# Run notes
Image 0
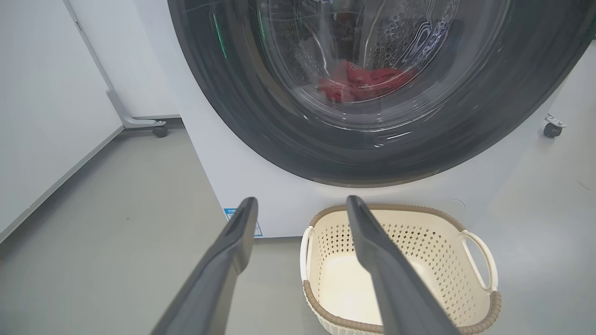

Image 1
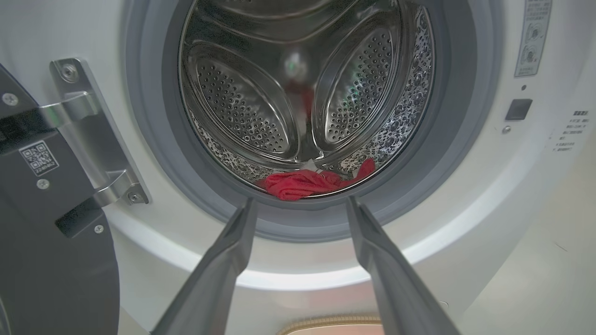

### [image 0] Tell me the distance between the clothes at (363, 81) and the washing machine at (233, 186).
about 11.4 inches

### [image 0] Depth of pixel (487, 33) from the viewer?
about 10.6 inches

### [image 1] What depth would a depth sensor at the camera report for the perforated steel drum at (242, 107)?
about 19.4 inches

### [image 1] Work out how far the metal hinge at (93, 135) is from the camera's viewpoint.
about 7.2 inches

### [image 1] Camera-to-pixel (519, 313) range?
about 17.6 inches

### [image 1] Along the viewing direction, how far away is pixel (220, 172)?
about 11.0 inches

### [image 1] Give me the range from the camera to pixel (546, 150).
about 8.5 inches

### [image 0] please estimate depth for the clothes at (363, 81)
about 14.9 inches

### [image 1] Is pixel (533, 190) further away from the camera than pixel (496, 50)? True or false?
true

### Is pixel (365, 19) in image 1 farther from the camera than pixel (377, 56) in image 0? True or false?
true

